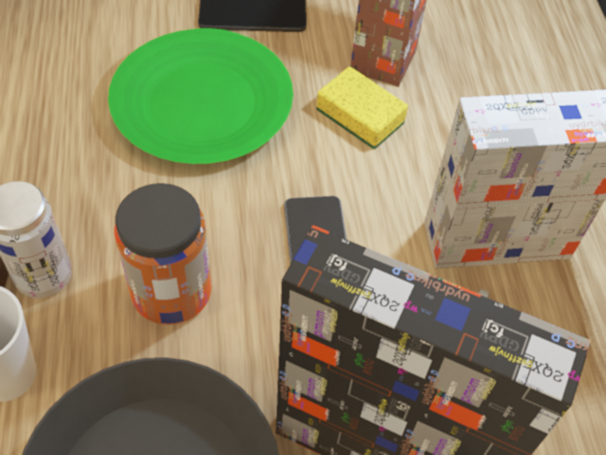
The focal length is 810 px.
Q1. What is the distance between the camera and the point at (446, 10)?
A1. 1178 mm.

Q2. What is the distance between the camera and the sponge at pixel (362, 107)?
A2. 1018 mm.

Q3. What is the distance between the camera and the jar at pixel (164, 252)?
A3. 760 mm.

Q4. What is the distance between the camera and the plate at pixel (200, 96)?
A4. 1059 mm.

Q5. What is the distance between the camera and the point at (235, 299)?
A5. 896 mm.

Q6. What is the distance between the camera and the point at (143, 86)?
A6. 1058 mm.

